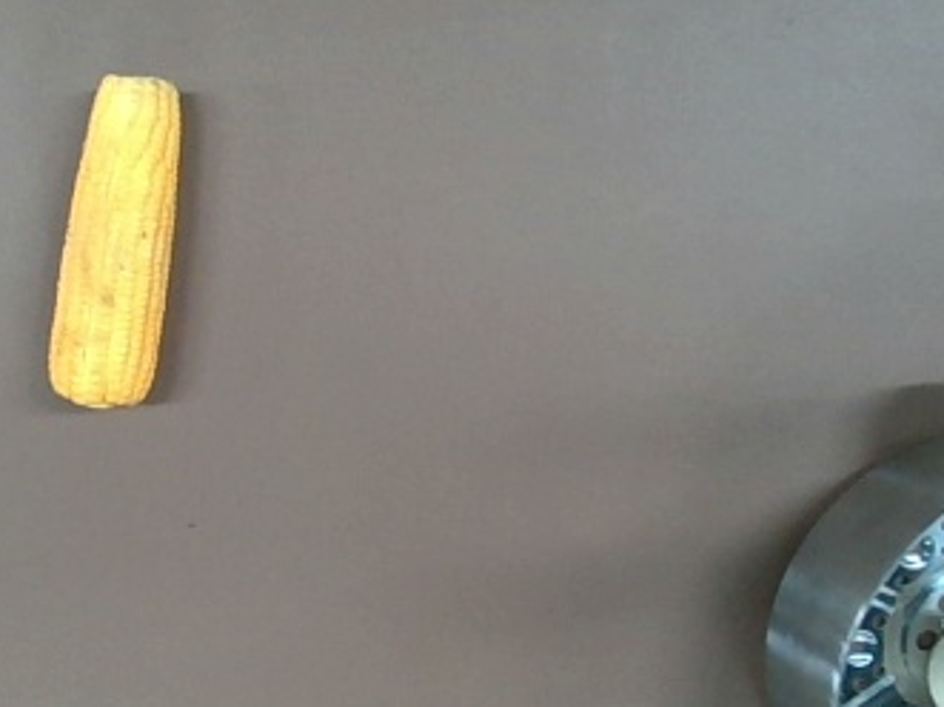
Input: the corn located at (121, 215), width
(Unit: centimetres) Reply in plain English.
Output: The corn located at (121, 215) is approximately 4.7 centimetres in width.
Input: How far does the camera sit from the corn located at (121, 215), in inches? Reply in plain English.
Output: The corn located at (121, 215) is at a depth of 19.9 inches.
